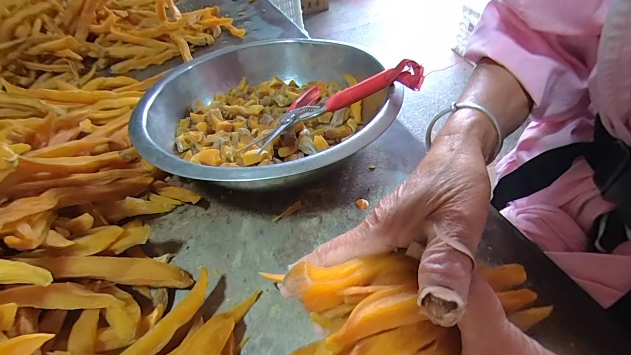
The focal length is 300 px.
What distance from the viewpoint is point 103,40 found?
63.1 centimetres

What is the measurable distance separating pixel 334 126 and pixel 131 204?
24.3 centimetres

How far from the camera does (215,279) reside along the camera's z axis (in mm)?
273

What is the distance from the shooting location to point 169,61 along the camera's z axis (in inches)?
23.83

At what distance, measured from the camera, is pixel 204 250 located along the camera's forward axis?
0.964 ft

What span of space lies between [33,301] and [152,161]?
129mm

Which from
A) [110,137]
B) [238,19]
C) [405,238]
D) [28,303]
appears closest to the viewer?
[405,238]

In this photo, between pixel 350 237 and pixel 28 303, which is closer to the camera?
pixel 350 237

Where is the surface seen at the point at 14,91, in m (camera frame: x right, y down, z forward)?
(-0.385, -0.109, 0.378)

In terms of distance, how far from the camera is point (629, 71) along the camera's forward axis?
18.5 centimetres

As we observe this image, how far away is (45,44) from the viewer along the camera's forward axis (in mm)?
554

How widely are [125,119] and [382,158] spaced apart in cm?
34.2

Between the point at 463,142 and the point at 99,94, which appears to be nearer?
the point at 463,142

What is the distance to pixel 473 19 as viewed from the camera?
200.7 centimetres

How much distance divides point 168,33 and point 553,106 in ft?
2.22

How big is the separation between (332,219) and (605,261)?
0.726 feet

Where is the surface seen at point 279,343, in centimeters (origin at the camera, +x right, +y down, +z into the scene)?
(-2.8, 13.2, 23.4)

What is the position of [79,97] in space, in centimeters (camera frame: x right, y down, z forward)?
(-34.8, -11.8, 43.5)

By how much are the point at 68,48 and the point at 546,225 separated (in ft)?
2.66

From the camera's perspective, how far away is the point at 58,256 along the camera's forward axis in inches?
9.66

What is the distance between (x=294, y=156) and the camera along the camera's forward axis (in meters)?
0.32

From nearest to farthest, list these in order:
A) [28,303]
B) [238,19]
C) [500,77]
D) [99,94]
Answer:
1. [28,303]
2. [500,77]
3. [99,94]
4. [238,19]

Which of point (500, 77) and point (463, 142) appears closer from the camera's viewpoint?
point (463, 142)
